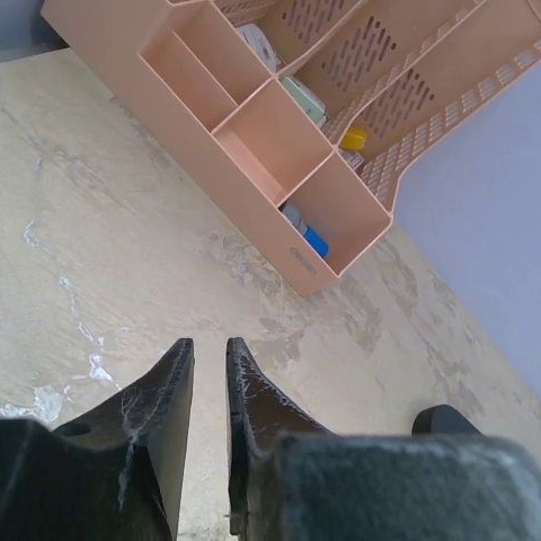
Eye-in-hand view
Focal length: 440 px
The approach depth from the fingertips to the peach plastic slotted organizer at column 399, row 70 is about 386mm.
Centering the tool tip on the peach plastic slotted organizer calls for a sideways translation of 184mm to the right.
